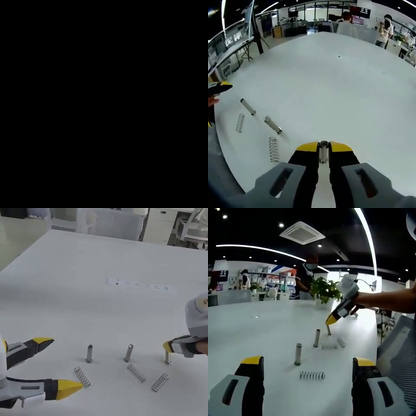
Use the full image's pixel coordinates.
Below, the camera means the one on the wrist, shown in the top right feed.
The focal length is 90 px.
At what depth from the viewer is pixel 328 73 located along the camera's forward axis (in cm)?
29.5

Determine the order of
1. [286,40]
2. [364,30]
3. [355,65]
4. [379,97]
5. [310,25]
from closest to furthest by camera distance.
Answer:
[379,97] → [355,65] → [364,30] → [286,40] → [310,25]

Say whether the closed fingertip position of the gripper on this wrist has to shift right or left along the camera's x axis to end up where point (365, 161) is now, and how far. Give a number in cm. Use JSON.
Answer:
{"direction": "right", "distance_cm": 8.6}

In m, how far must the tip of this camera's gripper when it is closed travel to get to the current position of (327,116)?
0.085

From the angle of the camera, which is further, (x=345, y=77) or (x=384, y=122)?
(x=345, y=77)

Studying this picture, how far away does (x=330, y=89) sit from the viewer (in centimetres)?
24.9

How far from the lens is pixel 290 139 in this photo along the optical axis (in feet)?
0.574

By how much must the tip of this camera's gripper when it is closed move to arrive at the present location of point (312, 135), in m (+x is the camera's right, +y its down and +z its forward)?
(-0.015, 0.004, 0.051)

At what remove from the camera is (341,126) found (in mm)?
183

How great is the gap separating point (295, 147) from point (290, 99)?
123 millimetres

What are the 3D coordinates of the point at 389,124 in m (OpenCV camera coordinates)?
(0.195, 0.053, 0.168)

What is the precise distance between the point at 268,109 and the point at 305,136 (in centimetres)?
12.1

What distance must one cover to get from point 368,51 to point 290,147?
2.248ft

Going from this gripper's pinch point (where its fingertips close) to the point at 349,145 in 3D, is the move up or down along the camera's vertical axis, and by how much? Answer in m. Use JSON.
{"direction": "down", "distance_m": 0.022}

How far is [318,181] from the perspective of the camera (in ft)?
0.396

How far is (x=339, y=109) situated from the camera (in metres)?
0.209

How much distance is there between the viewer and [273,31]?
357.3 centimetres

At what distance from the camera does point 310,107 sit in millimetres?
218

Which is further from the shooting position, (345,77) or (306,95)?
(345,77)

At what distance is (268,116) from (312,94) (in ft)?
0.412

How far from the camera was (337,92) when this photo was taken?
242mm

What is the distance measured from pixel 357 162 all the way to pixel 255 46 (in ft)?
15.669

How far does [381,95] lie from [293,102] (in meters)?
0.265

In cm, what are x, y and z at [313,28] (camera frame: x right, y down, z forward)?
(-3.7, -431.1, 394.6)

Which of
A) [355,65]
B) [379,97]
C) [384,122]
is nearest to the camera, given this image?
[384,122]

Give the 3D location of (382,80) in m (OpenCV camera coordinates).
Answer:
(0.273, -0.092, 0.271)
